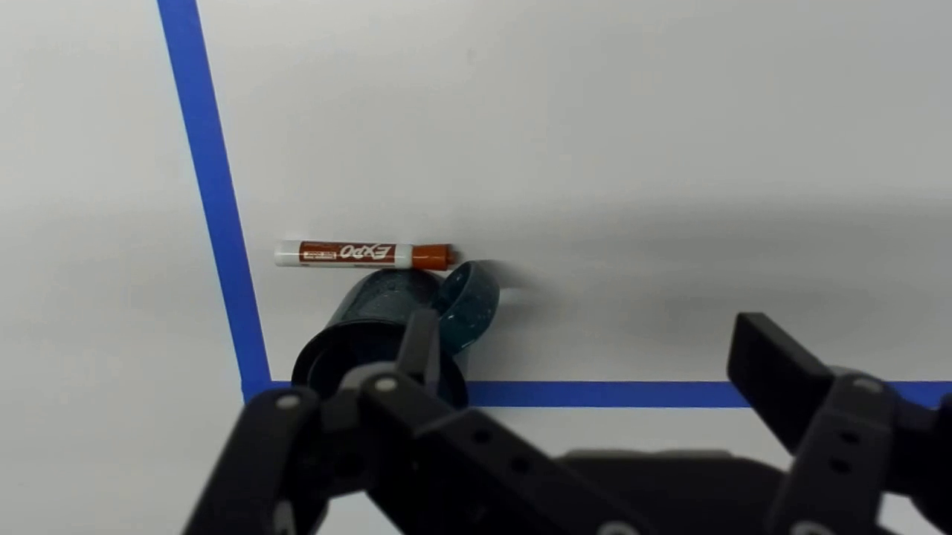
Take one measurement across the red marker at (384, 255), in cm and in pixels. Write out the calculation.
Actual span ≈ 12.6 cm
Edge pixels: (274, 253), (454, 257)
Span in the image = sqrt((454 - 274)^2 + (257 - 253)^2) = 180 px
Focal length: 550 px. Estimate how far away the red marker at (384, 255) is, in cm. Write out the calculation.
Distance from the camera = focal length * actual span / span in the image = 550 * 12.6 / 180 = 38.5 cm
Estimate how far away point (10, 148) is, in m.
0.36
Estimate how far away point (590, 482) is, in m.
0.08
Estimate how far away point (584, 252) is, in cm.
37.2
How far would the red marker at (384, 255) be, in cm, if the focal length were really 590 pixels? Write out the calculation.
Distance from the camera = focal length * actual span / span in the image = 590 * 12.6 / 180 = 41.3 cm
